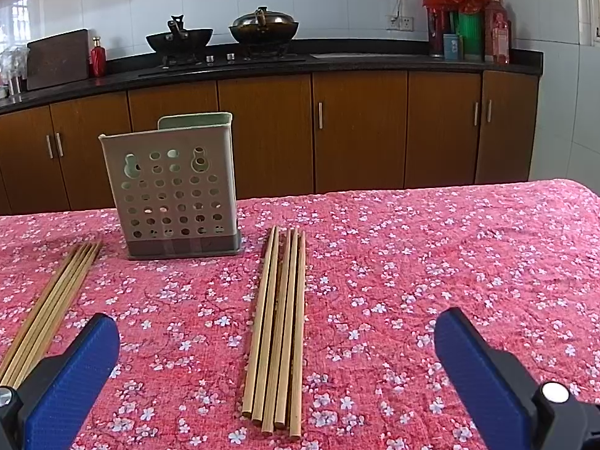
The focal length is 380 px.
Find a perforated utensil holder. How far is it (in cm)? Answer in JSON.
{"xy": [170, 175], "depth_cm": 36.9}
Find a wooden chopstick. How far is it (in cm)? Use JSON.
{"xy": [273, 234], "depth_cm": 44.2}
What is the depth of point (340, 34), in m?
1.946
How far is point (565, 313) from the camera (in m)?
0.266
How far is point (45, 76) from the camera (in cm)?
182.4
